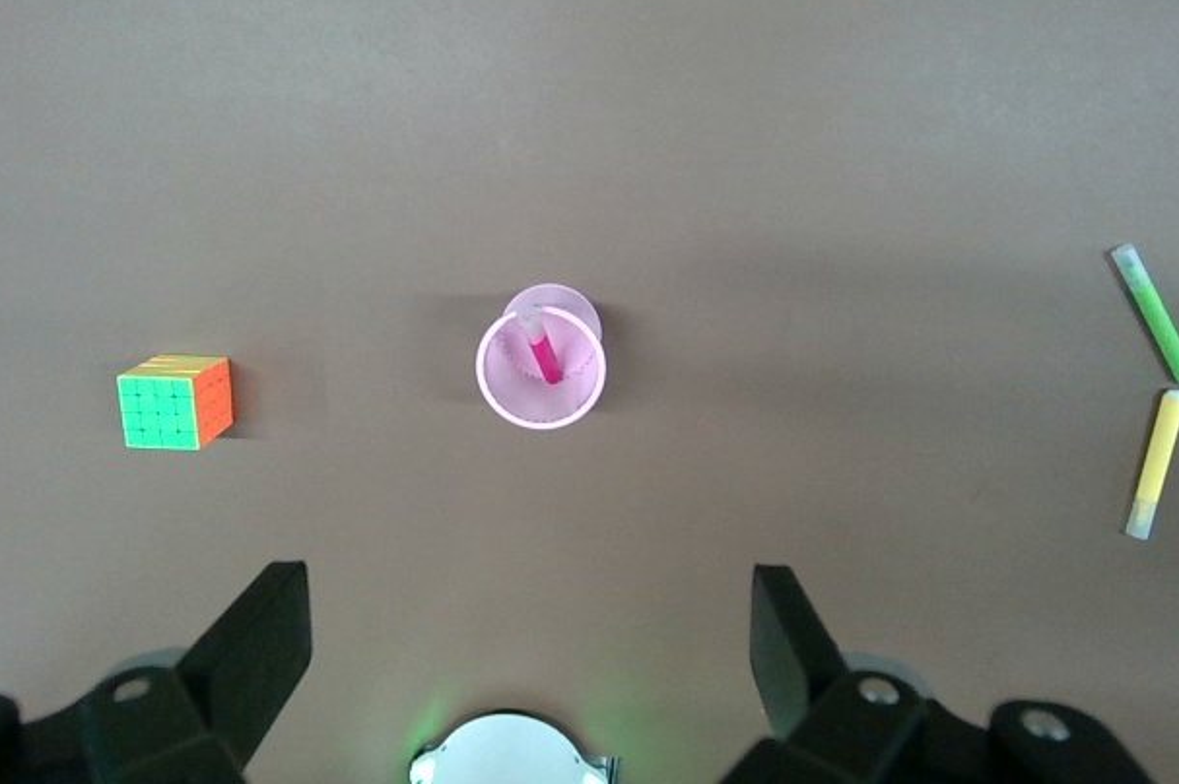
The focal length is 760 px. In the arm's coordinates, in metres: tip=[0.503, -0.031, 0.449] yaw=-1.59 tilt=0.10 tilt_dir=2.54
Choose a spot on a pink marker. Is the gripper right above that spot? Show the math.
Pink marker: pixel (544, 358)
Where the gripper would land: (593, 319)
Offset right in the picture: about -0.040 m
Offset up in the picture: about -0.036 m
Picture right, in the arm's axes = (cos(yaw), sin(yaw)) = (cos(-1.59), sin(-1.59)) = (-0.019, -1.000)
Picture up, in the arm's axes = (-sin(yaw), cos(yaw)) = (1.000, -0.019)
Move = offset right * picture right + offset up * picture up = -0.040 * (-0.019, -1.000) + (-0.036) * (1.000, -0.019) = (-0.035, 0.041) m
New position = tip + move = (0.503, -0.031) + (-0.035, 0.041) = (0.468, 0.010) m
Distance to move = sqrt((-0.035)^2 + 0.041^2) = 0.054 m
Lined up (within 0.02 m)? 0.054 >= 0.02, so no
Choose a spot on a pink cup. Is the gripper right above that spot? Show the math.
Pink cup: pixel (486, 377)
Where the gripper would land: (593, 319)
Offset right in the picture: about -0.076 m
Offset up in the picture: about -0.036 m
Picture right, in the arm's axes = (cos(yaw), sin(yaw)) = (cos(-1.59), sin(-1.59)) = (-0.019, -1.000)
Picture up, in the arm's axes = (-sin(yaw), cos(yaw)) = (1.000, -0.019)
Move = offset right * picture right + offset up * picture up = -0.076 * (-0.019, -1.000) + (-0.036) * (1.000, -0.019) = (-0.035, 0.077) m
New position = tip + move = (0.503, -0.031) + (-0.035, 0.077) = (0.468, 0.046) m
Distance to move = sqrt((-0.035)^2 + 0.077^2) = 0.085 m
Lined up (within 0.02 m)? 0.085 >= 0.02, so no
